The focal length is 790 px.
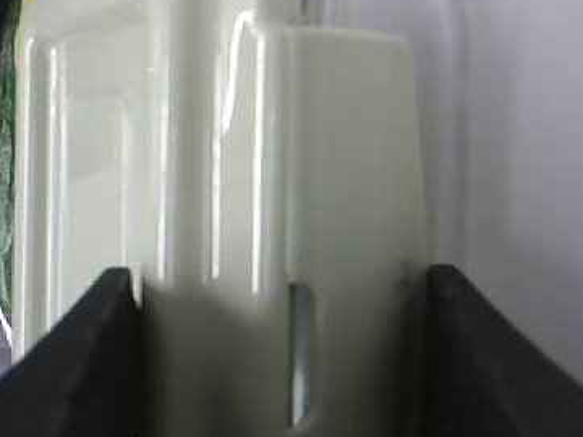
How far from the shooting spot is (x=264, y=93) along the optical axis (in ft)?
0.307

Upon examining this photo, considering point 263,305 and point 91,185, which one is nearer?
point 263,305

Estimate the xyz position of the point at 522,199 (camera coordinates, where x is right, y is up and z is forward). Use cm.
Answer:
(4.0, 0.3, 13.8)

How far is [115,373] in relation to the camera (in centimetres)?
9.8

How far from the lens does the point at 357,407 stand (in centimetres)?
10.3

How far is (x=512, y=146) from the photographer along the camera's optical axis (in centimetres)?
14.0

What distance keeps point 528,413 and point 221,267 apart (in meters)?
0.040

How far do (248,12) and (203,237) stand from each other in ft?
0.095

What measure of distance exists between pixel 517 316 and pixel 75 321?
7.8 cm

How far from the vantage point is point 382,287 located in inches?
4.11

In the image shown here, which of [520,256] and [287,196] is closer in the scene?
[287,196]

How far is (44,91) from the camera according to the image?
6.24 inches

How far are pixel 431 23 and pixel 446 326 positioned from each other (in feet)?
0.231

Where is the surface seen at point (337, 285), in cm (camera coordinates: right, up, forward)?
(0.6, -0.8, 9.9)

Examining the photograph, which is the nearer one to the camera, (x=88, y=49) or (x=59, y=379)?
(x=59, y=379)

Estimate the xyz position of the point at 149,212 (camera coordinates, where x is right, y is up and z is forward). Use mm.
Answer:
(-19, 1, 107)

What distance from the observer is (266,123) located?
0.308ft

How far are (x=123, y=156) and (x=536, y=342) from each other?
7.6 cm

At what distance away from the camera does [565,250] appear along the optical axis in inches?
5.19

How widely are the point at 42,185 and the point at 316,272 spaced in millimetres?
83

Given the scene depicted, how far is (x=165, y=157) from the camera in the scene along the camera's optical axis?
0.340 ft
